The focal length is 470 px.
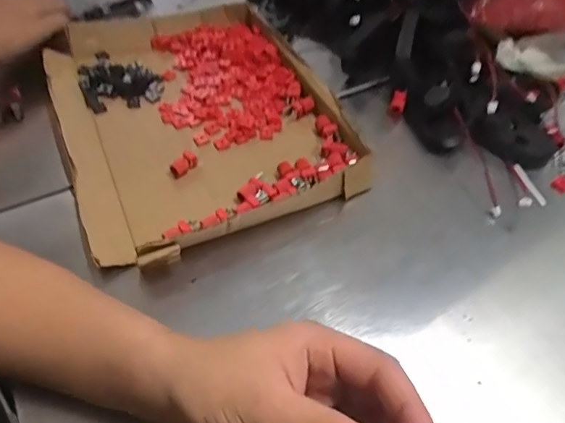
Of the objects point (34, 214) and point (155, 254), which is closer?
point (155, 254)

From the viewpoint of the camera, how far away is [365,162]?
414 millimetres

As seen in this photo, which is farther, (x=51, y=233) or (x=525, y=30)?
(x=525, y=30)

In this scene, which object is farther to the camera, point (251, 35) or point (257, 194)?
point (251, 35)

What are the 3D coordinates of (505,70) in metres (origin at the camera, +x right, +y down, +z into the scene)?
(0.231, -0.146, 0.519)

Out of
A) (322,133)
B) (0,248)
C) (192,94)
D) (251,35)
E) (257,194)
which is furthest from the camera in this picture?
(251,35)

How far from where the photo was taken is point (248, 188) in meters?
0.411

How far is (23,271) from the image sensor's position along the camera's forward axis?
29.4 cm

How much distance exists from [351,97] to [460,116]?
0.132 metres

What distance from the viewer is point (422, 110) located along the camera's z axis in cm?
49.8

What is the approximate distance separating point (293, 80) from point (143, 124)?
6.67 inches

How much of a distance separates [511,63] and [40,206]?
0.514 m

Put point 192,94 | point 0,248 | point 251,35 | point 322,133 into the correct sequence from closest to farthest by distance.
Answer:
point 0,248
point 322,133
point 192,94
point 251,35

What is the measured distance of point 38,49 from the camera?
525 millimetres

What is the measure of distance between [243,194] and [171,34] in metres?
0.281

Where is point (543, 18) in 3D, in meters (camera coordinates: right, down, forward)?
(0.280, -0.206, 0.543)

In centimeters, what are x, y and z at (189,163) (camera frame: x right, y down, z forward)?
(-8.9, -4.4, 44.4)

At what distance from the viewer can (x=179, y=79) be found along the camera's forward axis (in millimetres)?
544

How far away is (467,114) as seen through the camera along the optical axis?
46.7 centimetres

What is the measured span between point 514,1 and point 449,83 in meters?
0.140

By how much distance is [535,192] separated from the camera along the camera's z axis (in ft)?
1.444

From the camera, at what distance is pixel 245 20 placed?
59.7 cm

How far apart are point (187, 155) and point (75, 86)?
0.582 ft
